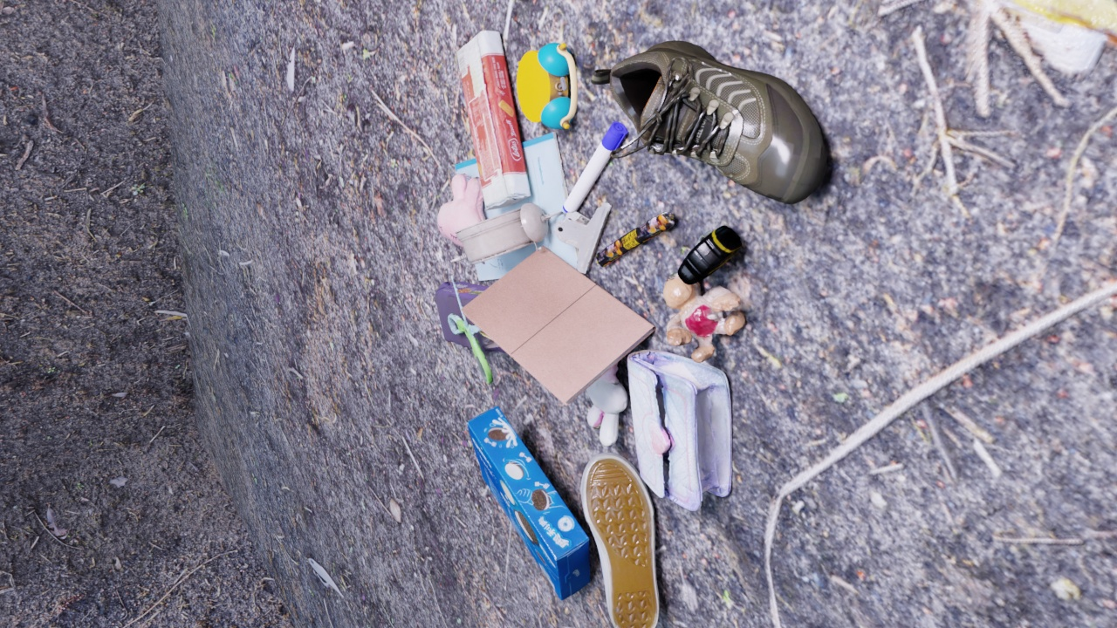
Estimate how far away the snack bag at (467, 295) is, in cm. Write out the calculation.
Endpoints: (468, 282), (468, 347)
Real span ~ 9.9 cm
Span in pixels = 347 - 282 = 65 px
Focal length ~ 800 px
Depth = focal length * real span / span in pixels = 800 * 9.9 / 65 = 121.8 cm
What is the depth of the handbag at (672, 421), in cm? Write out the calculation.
Endpoints: (677, 354), (686, 509)
Real span ~ 17.5 cm
Span in pixels = sqrt((686 - 677)**2 + (509 - 354)**2) = 155 px
Depth = focal length * real span / span in pixels = 800 * 17.5 / 155 = 90.3 cm
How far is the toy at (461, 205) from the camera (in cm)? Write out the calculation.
Endpoints: (477, 178), (451, 241)
Real span ~ 10.0 cm
Span in pixels = sqrt((477 - 451)**2 + (241 - 178)**2) = 68 px
Depth = focal length * real span / span in pixels = 800 * 10.0 / 68 = 117.6 cm
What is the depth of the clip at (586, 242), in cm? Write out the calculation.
Endpoints: (605, 201), (579, 272)
Real span ~ 9.2 cm
Span in pixels = sqrt((605 - 579)**2 + (272 - 201)**2) = 76 px
Depth = focal length * real span / span in pixels = 800 * 9.2 / 76 = 96.8 cm
